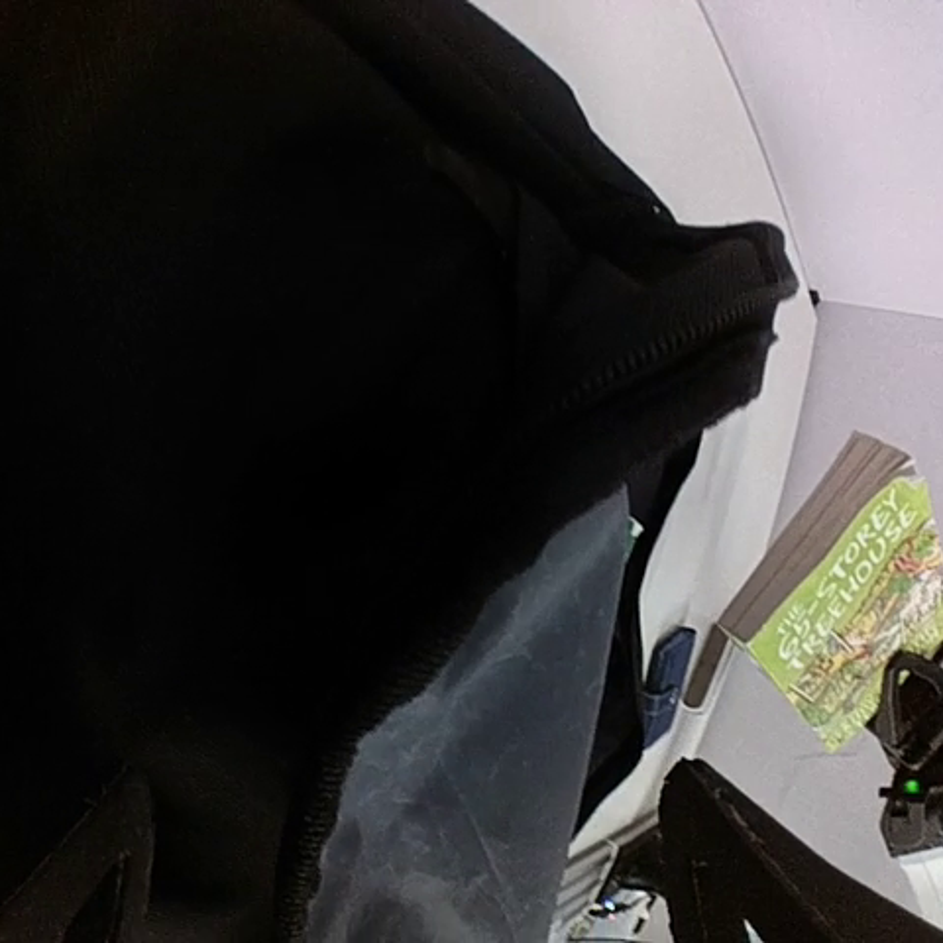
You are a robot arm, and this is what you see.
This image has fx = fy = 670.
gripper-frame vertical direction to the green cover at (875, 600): down
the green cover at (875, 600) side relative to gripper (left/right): right
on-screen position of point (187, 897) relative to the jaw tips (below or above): below
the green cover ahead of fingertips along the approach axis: 17.9 cm
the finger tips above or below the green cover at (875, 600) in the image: below
